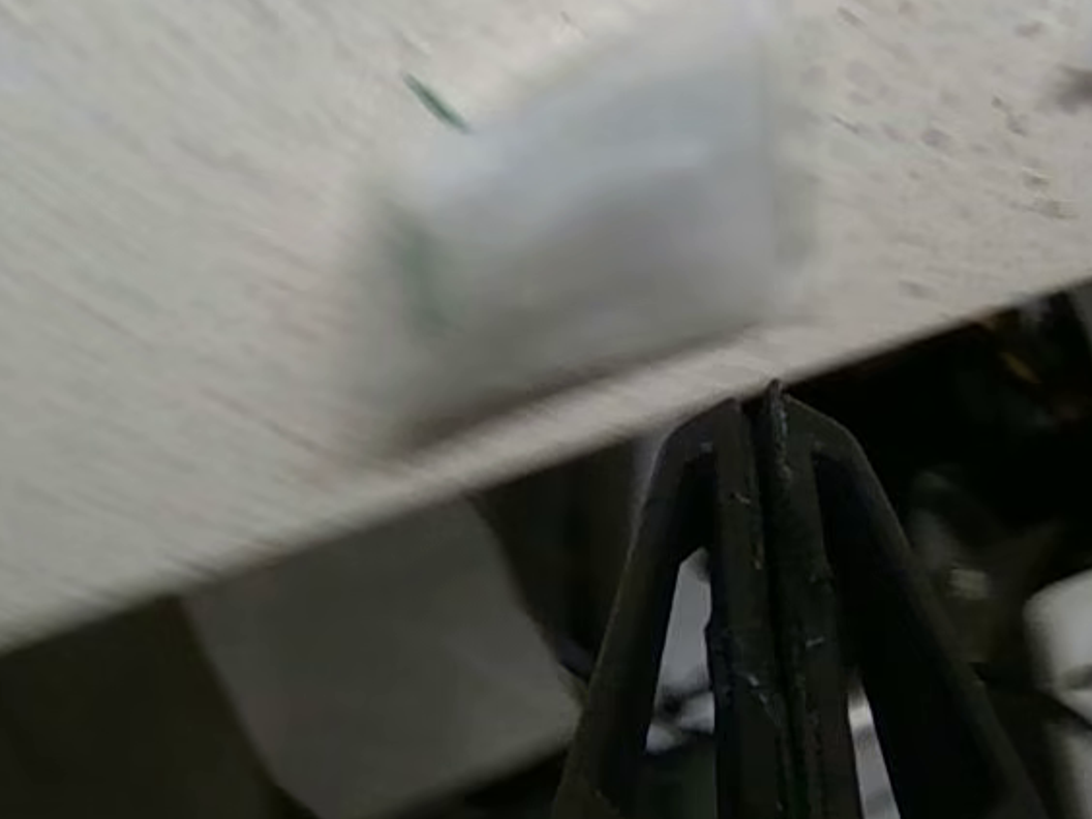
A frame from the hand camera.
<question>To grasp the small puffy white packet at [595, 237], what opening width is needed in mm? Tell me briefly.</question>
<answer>Looks like 79 millimetres.</answer>
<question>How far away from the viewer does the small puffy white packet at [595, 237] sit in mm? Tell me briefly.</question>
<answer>Approximately 245 millimetres.</answer>
